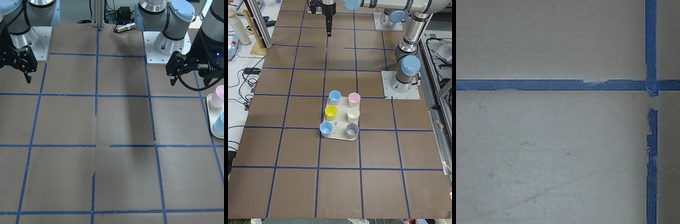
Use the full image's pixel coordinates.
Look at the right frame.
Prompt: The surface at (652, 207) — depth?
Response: 49.1 centimeters

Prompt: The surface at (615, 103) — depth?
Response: 48.2 centimeters

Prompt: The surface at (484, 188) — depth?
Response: 50.7 centimeters

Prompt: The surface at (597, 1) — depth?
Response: 47.2 centimeters

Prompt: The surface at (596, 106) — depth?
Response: 48.4 centimeters

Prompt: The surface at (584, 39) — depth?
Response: 47.7 centimeters

